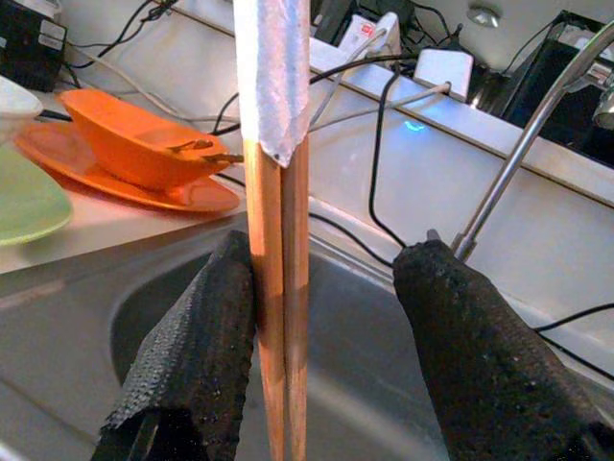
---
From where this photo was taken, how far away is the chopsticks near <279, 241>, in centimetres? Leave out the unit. 8.2
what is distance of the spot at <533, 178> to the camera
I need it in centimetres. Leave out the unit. 49.2
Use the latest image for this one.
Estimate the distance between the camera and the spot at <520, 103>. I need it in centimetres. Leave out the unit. 55.5
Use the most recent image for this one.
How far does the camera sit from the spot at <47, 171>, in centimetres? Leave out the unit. 33.1
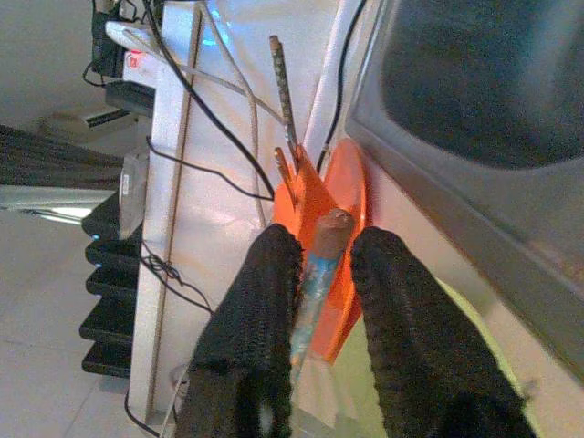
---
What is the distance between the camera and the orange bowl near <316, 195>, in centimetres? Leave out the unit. 30.5
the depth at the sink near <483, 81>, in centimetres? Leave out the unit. 36.2
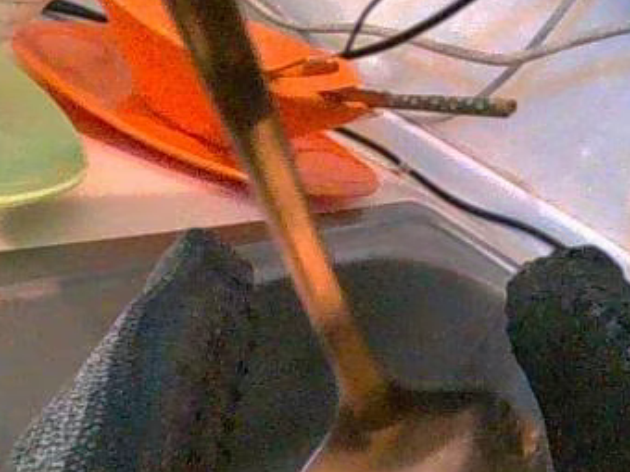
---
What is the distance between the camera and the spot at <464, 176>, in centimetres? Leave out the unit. 56.0
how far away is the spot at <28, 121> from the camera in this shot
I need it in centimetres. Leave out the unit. 31.6
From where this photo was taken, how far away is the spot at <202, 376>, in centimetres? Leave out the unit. 7.7
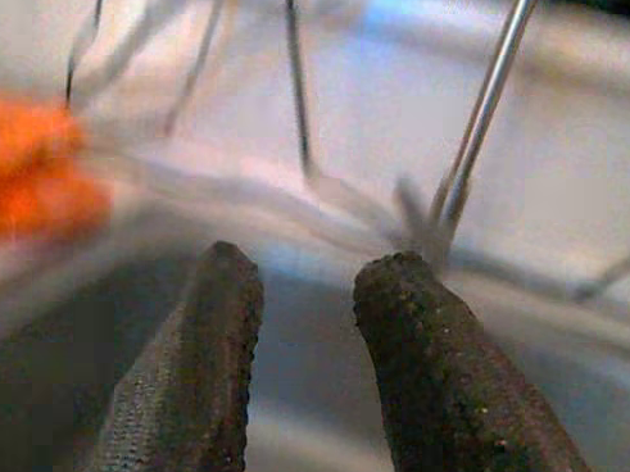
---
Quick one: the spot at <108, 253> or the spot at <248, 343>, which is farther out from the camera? spot at <108, 253>
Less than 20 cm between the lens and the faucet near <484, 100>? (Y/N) N.
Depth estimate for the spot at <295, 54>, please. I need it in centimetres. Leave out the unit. 41.1
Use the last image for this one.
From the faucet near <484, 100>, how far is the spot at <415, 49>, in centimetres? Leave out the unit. 8.7
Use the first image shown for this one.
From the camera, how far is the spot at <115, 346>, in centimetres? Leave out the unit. 20.1
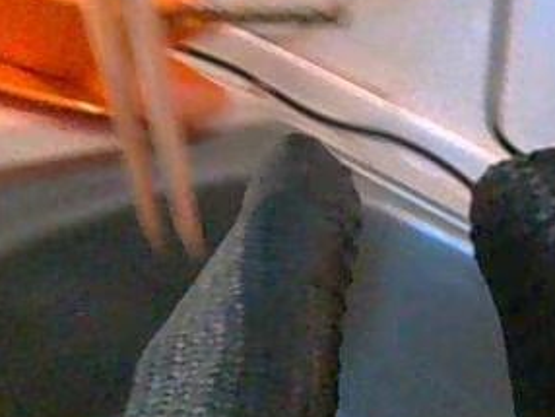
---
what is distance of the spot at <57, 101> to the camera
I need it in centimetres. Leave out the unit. 39.1
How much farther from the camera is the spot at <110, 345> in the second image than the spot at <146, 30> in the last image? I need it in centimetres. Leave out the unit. 57.5
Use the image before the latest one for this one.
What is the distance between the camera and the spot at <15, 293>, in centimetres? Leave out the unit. 28.3
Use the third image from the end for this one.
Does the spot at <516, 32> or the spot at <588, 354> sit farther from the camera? spot at <516, 32>
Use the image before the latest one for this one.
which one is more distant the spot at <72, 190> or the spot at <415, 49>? spot at <415, 49>
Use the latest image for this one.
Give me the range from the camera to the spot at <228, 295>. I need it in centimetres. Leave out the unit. 7.1
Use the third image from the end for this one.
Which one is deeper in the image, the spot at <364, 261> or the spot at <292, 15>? spot at <292, 15>
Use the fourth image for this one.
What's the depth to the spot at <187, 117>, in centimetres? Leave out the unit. 50.6
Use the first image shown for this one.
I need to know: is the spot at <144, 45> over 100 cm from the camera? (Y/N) N.
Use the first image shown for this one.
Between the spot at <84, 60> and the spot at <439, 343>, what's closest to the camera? spot at <439, 343>
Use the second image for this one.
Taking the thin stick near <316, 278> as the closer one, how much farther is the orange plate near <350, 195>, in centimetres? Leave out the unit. 22.7
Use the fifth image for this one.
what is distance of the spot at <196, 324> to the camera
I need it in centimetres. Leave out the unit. 6.9
